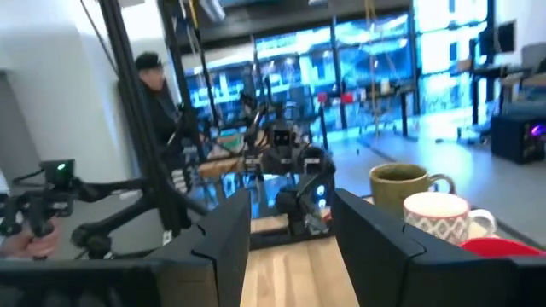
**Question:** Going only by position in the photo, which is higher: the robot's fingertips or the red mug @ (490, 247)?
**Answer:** The robot's fingertips.

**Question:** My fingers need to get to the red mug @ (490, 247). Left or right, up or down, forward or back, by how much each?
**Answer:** Right 24.3 centimeters; down 15.9 centimeters; forward 16.6 centimeters.

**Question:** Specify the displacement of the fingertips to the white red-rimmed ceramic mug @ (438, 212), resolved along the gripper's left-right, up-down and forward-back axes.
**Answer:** Right 21.4 centimeters; down 15.0 centimeters; forward 22.6 centimeters.

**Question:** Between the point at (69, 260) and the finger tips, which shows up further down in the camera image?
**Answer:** The point at (69, 260).

